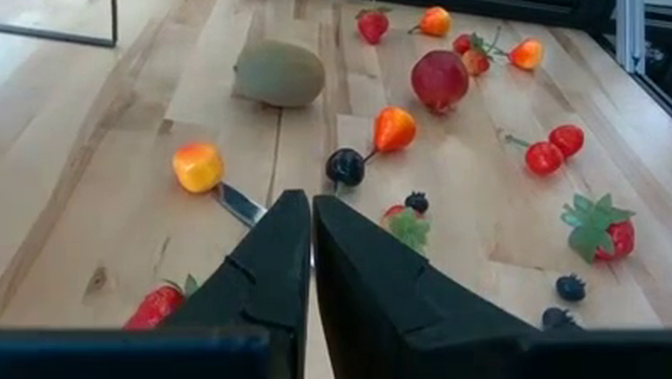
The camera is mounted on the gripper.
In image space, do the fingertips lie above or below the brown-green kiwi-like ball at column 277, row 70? below
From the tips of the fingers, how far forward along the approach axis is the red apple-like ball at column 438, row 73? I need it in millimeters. 341 millimeters
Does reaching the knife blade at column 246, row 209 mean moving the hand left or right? left
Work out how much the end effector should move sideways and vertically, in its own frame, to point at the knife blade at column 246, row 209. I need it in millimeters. 20 millimeters to the left / 110 millimeters down
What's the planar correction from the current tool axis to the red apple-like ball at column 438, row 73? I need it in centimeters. 13.4 centimeters to the right / 6.3 centimeters down
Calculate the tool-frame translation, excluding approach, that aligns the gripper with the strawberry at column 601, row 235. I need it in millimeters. 193 millimeters to the right / 121 millimeters down
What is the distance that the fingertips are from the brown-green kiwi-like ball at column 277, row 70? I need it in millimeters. 318 millimeters
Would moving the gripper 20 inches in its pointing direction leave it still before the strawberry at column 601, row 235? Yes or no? no
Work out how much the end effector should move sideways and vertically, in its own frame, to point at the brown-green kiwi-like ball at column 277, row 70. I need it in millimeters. 1 millimeter to the right and 53 millimeters down
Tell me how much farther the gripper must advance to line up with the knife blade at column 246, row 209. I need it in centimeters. 19.9 centimeters
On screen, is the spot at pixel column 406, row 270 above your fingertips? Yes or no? no
